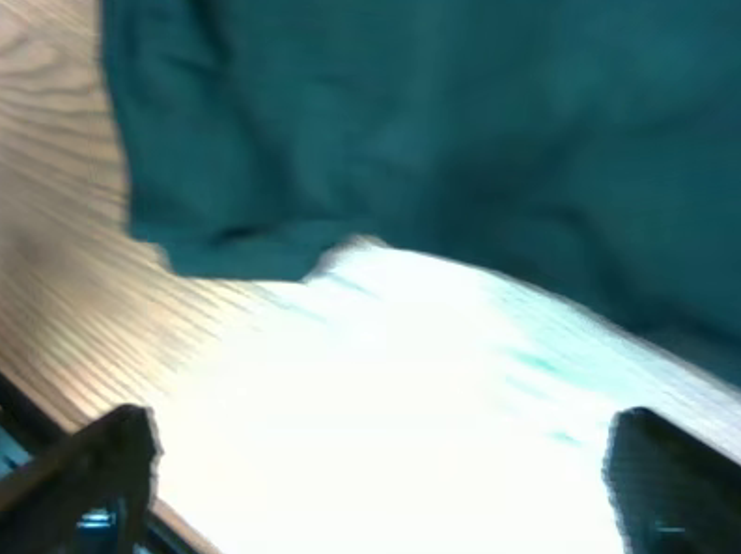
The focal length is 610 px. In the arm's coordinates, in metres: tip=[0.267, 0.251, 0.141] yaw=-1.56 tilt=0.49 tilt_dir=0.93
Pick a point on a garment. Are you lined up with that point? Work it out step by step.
Garment: at (616, 88)
Going straight down, the gripper lands at: (534, 259)
Offset right in the picture ~ 0.027 m
Offset up in the picture ~ 0.063 m
Picture right, in the arm's axes = (cos(yaw), sin(yaw)) = (cos(-1.56), sin(-1.56)) = (0.011, -1.000)
Picture up, in the arm's axes = (-sin(yaw), cos(yaw)) = (1.000, 0.011)
Move = offset right * picture right + offset up * picture up = 0.027 * (0.011, -1.000) + 0.063 * (1.000, 0.011) = (0.063, -0.026) m
New position = tip + move = (0.267, 0.251) + (0.063, -0.026) = (0.330, 0.225) m
Length of the move = sqrt(0.063**2 + (-0.026)**2) = 0.068 m
Lined up (within 0.02 m)? 0.068 >= 0.02, so no
